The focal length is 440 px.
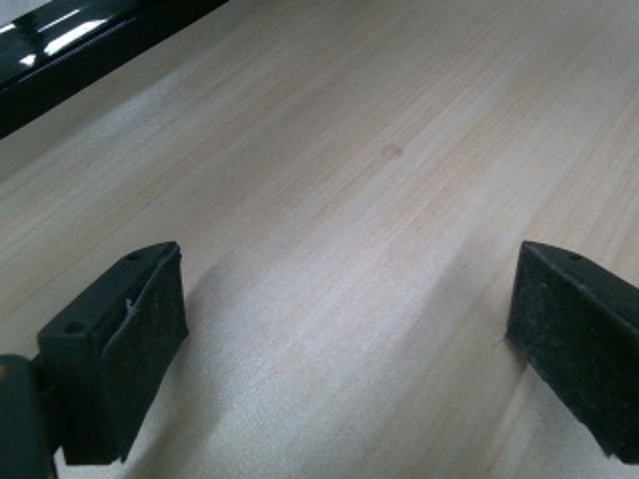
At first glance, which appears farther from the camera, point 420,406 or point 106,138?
point 106,138

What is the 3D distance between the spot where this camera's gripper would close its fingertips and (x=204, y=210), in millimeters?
42

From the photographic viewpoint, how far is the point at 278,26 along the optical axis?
0.524 ft

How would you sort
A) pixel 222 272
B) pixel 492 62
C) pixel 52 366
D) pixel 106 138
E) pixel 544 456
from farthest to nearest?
1. pixel 492 62
2. pixel 106 138
3. pixel 222 272
4. pixel 544 456
5. pixel 52 366

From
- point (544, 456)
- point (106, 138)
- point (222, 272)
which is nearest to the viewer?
point (544, 456)

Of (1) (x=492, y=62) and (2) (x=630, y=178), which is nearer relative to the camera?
(2) (x=630, y=178)

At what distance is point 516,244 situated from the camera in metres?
0.115

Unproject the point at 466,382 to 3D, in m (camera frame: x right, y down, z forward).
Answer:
(0.032, 0.032, 0.097)

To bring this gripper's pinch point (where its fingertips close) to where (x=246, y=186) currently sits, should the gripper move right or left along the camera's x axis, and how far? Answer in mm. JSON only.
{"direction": "left", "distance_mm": 27}

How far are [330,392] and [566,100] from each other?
0.395 feet

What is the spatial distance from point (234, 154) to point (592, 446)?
11.3 cm

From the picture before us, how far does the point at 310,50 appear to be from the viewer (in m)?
0.154

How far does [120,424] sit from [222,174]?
0.079 meters

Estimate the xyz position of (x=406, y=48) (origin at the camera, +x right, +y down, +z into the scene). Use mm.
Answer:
(31, -68, 155)

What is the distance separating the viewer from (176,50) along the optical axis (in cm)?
15.1

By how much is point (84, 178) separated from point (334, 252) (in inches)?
2.98

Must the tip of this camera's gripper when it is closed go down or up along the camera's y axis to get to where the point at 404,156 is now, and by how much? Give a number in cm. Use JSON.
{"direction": "up", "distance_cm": 3.2}

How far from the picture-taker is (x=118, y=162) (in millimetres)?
127

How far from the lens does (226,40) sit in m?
0.155

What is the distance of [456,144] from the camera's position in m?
0.133

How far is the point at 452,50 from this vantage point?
0.508 ft

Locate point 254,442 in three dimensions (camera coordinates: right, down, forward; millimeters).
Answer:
(-14, 43, 91)

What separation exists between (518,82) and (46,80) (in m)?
0.152

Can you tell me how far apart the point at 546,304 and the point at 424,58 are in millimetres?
108

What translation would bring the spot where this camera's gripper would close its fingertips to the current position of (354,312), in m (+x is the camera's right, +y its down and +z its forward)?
(0.002, 0.010, -0.009)

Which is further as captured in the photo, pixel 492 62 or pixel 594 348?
pixel 492 62

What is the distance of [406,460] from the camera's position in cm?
8.9
